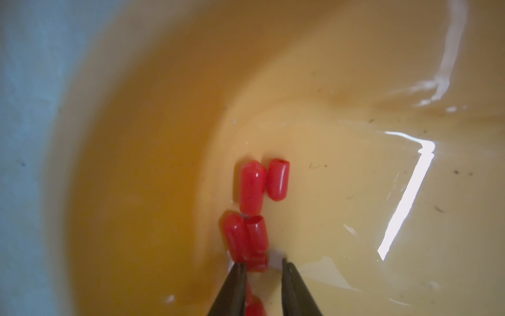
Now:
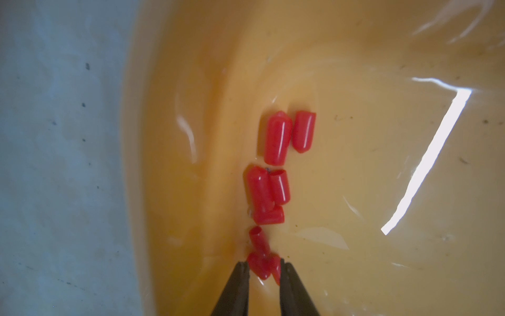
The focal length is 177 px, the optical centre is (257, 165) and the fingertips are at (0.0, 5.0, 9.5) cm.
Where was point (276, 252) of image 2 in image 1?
[259, 298]
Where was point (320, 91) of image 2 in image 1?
[292, 141]
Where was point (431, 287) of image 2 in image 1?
out of view
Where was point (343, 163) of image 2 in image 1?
[320, 210]
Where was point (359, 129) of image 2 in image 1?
[334, 177]
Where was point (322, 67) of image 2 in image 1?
[293, 118]
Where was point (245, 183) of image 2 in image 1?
[221, 230]
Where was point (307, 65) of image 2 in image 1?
[279, 117]
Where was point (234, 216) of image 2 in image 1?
[212, 263]
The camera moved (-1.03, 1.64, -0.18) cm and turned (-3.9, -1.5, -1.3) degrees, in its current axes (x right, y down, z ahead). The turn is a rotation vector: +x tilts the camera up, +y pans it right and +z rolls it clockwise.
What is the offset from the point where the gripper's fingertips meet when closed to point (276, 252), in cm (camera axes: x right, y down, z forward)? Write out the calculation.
Match in image 1: (259, 298)
Lens distortion: small
With the camera's turn undone = (259, 298) rotated by (3.9, 1.5, 1.3) degrees = (261, 280)
Parallax in y = 280 − 252 = 28 px
Pixels from centre = 280 − 165 = 115 px
Depth = (focal length × move down − pixels from centre × move ahead) / parallax = (177 × 1.64 − 115 × (-0.18)) / 28 = (290.28 − (-20.7)) / 28 = 310.98 / 28 = 11.1 cm
Right of the camera ≈ 1.2 cm
Down from the camera ≈ 5.1 cm
Offset = (right, down, depth) − fingertips = (1.2, 5.1, 11.1) − (0.0, 5.0, 9.5) = (1.2, 0.1, 1.6) cm
Would closing now pinch that exact spot? maybe
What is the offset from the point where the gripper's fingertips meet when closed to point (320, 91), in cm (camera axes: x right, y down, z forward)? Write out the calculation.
Match in image 1: (292, 141)
Lens distortion: small
With the camera's turn undone = (292, 141) rotated by (3.9, 1.5, 1.3) degrees = (298, 129)
Parallax in y = 129 − 91 = 38 px
Pixels from centre = 129 − 165 = -36 px
Depth = (focal length × move down − pixels from centre × move ahead) / parallax = (177 × 1.64 − (-36) × (-0.18)) / 38 = (290.28 − 6.48) / 38 = 283.8 / 38 = 7.5 cm
Right of the camera = (x − centre x) × depth / focal length = (320 − 257) × 7.5 / 177 = 2.7 cm
Down from the camera = (y − centre y) × depth / focal length = (91 − 165) × 7.5 / 177 = -3.1 cm
Offset = (right, down, depth) − fingertips = (2.7, -3.1, 7.5) − (0.0, 5.0, 9.5) = (2.7, -8.1, -2.0) cm
Would closing now pinch that exact spot? no
